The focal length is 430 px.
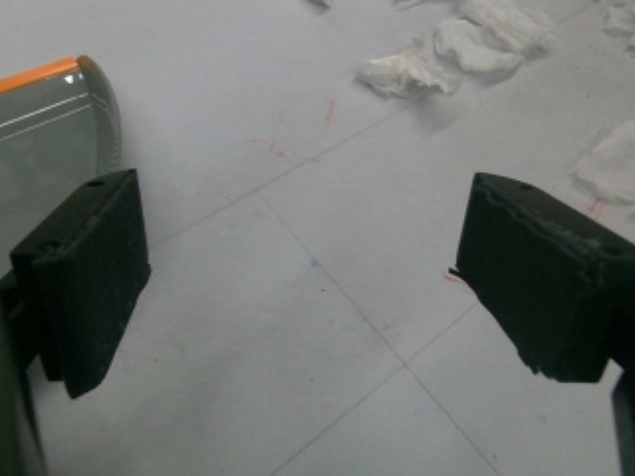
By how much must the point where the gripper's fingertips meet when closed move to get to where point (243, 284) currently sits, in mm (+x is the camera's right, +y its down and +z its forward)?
(-24, 23, 56)

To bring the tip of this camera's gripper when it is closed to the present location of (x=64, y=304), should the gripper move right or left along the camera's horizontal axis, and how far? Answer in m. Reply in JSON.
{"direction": "left", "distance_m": 0.037}

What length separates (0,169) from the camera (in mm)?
175

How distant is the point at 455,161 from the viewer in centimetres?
20.9

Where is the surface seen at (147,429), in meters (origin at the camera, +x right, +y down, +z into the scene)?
(-0.055, 0.062, 0.134)

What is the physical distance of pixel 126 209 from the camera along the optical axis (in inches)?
3.56

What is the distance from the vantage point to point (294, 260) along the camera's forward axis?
172mm

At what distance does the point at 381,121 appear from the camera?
0.714ft

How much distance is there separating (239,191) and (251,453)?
0.103 metres

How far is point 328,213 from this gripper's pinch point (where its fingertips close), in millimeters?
79

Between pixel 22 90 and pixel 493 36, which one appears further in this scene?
pixel 493 36

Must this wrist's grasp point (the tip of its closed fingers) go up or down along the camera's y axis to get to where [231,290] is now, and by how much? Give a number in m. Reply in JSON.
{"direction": "down", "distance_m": 0.025}

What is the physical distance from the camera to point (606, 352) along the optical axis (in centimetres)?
8.0

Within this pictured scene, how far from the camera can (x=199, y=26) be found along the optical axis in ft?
0.787

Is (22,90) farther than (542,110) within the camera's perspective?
No

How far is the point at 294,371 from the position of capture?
0.150m

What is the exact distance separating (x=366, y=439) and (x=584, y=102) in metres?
0.210

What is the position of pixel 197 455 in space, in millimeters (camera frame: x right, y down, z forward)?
(-38, 68, 132)

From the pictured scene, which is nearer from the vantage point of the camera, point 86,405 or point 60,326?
point 60,326

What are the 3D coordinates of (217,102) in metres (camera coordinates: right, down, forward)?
(-0.051, -0.068, 0.212)

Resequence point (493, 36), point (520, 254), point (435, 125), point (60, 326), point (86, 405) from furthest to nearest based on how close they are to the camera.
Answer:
point (493, 36) → point (435, 125) → point (86, 405) → point (520, 254) → point (60, 326)

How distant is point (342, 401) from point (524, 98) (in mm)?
187

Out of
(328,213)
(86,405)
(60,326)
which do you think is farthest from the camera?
(328,213)

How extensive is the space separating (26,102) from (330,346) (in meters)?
0.181

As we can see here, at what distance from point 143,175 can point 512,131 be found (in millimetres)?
180

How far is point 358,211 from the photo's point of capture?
0.188 metres

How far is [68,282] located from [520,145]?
0.212 meters
